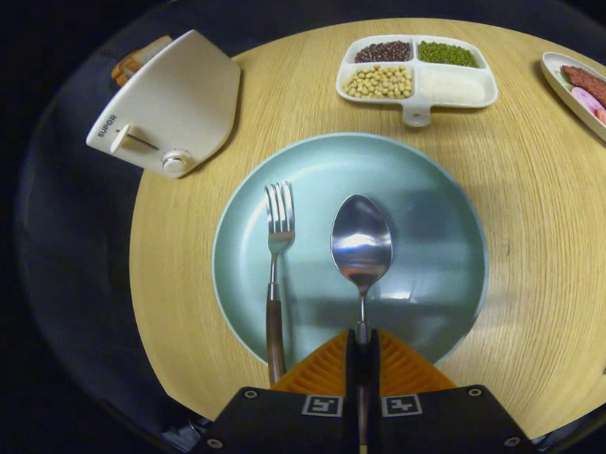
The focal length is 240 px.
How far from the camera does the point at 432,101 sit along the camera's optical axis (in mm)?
156

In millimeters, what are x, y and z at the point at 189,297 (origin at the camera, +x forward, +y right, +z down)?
(250, -139, 90)

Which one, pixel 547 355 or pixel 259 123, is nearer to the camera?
pixel 547 355

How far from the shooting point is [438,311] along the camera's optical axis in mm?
133

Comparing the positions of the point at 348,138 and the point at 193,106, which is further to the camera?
the point at 193,106

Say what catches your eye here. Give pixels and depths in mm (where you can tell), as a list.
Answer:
- pale green plate (430,204): 147 mm
- white dish (595,105)
- fork (281,237): 198 mm
- white toaster (171,110)
- white divided tray (420,88): 164 mm
- steel spoon (361,244): 152 mm

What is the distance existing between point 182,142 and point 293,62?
0.210 meters

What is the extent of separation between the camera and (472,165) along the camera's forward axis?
150 millimetres

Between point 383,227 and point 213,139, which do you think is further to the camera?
point 213,139

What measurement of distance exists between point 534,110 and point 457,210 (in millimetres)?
176

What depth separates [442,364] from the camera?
0.133 m

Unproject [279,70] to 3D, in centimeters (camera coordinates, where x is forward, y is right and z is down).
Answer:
(28.1, -5.5, -26.1)

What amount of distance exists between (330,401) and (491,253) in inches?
6.17

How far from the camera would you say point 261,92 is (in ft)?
0.906

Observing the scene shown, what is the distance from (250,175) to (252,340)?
0.154 meters

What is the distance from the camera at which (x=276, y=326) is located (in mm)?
159

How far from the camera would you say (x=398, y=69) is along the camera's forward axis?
0.596 ft

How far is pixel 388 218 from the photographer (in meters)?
0.165
